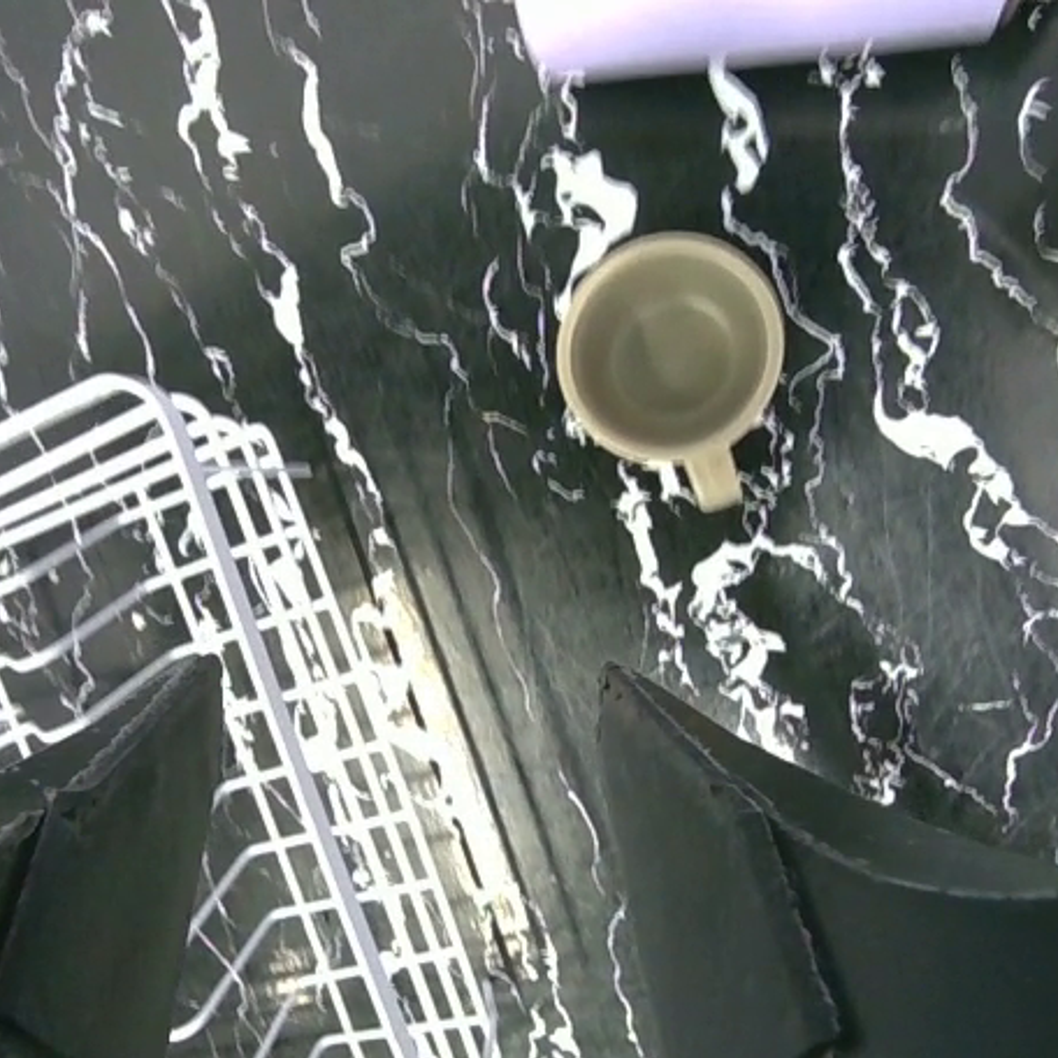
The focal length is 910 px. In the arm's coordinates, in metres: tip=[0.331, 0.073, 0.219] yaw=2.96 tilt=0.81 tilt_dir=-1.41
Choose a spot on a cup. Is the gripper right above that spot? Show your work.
Cup: at (671, 330)
Spot straight below the gripper: (594, 555)
Gap right in the image ≈ 0.027 m
Gap up in the image ≈ 0.081 m
Image right, in the arm's axes = (cos(yaw), sin(yaw)) = (cos(2.96), sin(2.96)) = (-0.984, 0.181)
Image up, in the arm's axes = (-sin(yaw), cos(yaw)) = (-0.181, -0.984)
Move = gap right * image right + gap up * image up = 0.027 * (-0.984, 0.181) + 0.081 * (-0.181, -0.984) = (-0.041, -0.075) m
Target = tip + move = (0.331, 0.073) + (-0.041, -0.075) = (0.290, -0.002) m
Distance to move = sqrt((-0.041)^2 + (-0.075)^2) = 0.085 m
Lined up (within 0.02 m)? 0.085 >= 0.02, so no
